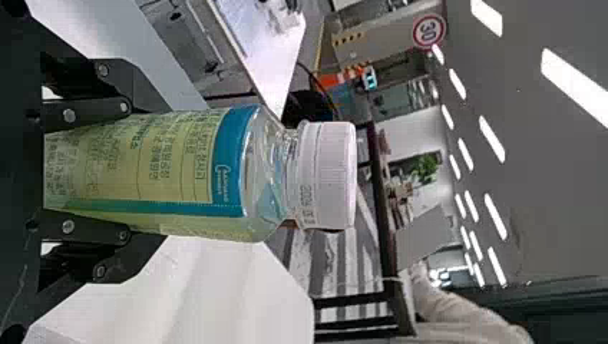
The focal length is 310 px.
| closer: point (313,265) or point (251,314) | Point (251,314) |
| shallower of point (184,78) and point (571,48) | Point (184,78) |
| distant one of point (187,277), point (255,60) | Point (255,60) |
